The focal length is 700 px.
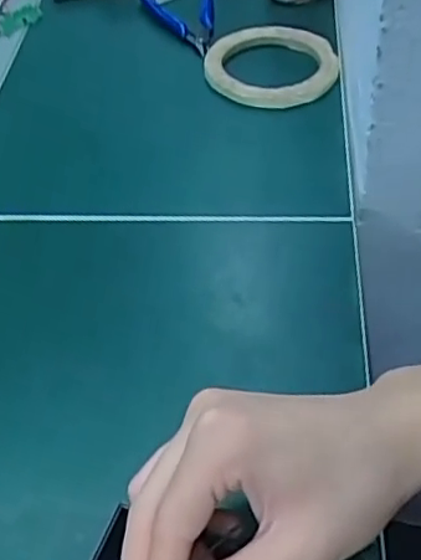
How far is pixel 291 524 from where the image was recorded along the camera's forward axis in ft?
0.907

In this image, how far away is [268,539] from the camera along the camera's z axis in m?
0.277

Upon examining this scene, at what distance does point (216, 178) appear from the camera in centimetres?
59.4

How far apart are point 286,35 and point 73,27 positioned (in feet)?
0.773

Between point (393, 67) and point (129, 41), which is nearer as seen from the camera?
point (393, 67)

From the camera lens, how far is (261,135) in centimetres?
56.6

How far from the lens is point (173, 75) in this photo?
646 mm

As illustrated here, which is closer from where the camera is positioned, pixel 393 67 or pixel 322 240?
pixel 393 67

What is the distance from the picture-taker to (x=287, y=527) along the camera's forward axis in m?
0.276

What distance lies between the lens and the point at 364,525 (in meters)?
0.287

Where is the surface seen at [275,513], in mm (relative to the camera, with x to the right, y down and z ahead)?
(25, 90, 276)

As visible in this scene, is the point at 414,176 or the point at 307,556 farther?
the point at 414,176

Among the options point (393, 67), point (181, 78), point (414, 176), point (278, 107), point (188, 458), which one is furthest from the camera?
point (181, 78)

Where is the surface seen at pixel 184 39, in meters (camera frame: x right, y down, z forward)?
(-0.024, -0.225, 0.642)

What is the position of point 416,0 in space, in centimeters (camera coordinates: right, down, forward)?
(11.3, -15.3, 37.9)

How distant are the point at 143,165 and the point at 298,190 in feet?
0.534

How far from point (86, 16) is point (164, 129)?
0.563 feet

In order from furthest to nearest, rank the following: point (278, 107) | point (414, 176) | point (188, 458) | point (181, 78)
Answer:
point (181, 78) → point (278, 107) → point (414, 176) → point (188, 458)

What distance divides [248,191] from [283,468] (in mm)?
337

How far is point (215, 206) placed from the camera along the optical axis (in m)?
0.596

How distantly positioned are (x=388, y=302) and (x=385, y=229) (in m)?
0.076

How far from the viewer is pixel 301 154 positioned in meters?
0.559

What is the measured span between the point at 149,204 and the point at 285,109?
6.01 inches
